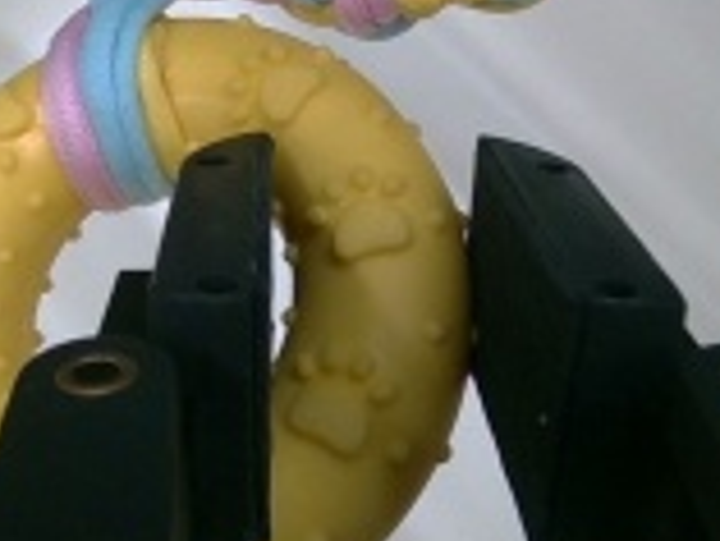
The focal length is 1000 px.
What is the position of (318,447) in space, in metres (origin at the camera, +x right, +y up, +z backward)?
(-0.004, -0.016, -0.094)

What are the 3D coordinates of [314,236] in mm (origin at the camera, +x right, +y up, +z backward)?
(-5, 4, -99)

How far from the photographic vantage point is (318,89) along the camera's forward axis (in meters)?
0.102

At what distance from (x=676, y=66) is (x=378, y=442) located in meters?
0.189

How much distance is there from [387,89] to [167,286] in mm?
240

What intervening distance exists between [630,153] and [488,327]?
205 millimetres

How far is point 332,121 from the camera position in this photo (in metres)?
0.100

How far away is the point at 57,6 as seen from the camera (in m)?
0.299

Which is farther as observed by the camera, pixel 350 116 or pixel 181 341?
pixel 350 116

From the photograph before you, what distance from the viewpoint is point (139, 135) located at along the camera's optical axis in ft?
0.325

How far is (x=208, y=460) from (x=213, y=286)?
0.044ft

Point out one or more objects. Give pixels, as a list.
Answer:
- yellow ring toy (332, 304)

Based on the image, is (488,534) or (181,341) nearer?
(181,341)

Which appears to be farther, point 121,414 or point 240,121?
point 240,121

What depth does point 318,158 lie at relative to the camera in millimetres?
99

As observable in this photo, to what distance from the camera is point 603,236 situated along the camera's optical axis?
0.084m

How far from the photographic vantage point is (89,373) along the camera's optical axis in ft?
0.234

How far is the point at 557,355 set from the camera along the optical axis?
0.079 meters
